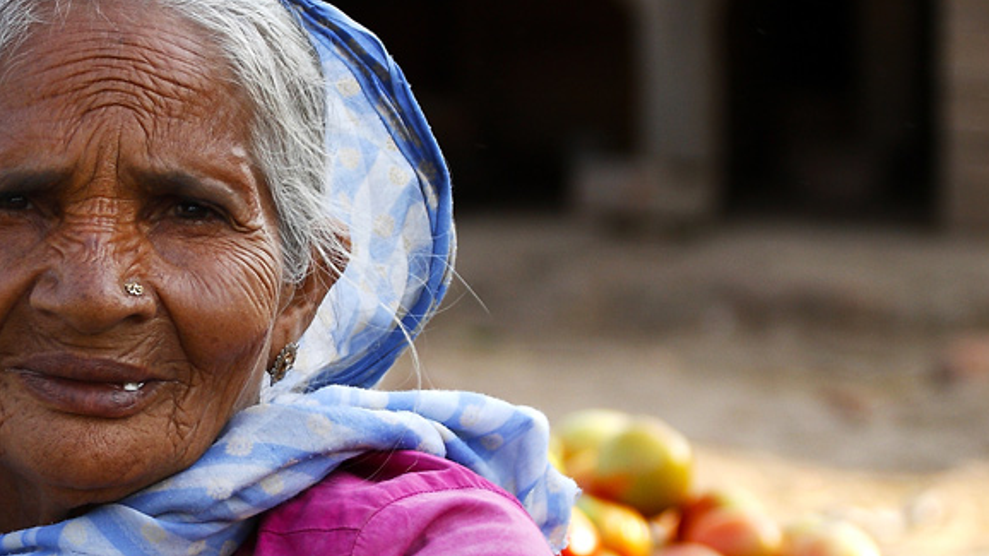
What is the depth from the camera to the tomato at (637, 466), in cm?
329.7
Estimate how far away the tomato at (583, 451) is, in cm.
335.2
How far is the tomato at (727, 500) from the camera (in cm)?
334.4
